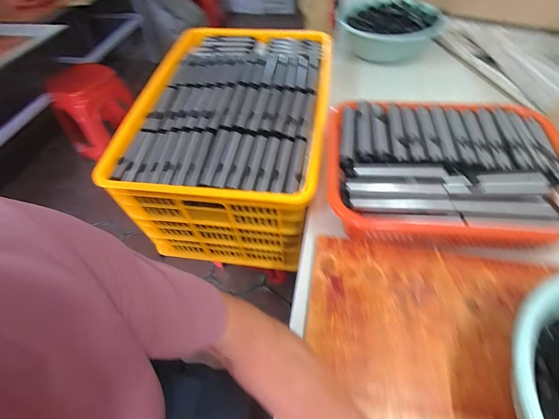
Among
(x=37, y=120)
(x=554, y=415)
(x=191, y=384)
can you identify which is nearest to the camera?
(x=554, y=415)

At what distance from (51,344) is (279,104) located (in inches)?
22.09

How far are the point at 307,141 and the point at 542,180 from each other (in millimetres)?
387

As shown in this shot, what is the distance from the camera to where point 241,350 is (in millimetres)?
341

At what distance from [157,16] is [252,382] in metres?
2.497

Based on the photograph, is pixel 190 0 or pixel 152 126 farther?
pixel 190 0

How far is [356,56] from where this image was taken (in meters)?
0.877

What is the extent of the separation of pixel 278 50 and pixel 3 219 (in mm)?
764

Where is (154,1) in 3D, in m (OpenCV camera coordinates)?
(-0.835, -1.385, 1.963)

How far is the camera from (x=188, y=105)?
26.46 inches

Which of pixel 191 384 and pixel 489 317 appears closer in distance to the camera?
pixel 489 317

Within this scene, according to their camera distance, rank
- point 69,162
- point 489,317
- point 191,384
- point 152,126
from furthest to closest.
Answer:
point 69,162 → point 152,126 → point 191,384 → point 489,317

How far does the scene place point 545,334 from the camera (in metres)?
0.336

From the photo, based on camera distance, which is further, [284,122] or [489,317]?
[284,122]

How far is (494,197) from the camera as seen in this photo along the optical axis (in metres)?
0.432

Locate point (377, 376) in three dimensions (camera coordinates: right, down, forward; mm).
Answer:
(121, 206, 363)

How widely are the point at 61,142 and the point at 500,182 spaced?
1807 mm

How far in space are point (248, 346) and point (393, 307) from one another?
210 mm

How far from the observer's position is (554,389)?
11.76 inches

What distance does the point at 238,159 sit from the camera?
55.7cm

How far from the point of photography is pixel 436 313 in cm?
40.9

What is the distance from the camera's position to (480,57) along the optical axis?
83.2cm

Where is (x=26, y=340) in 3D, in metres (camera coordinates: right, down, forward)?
(-0.167, 0.086, 0.194)
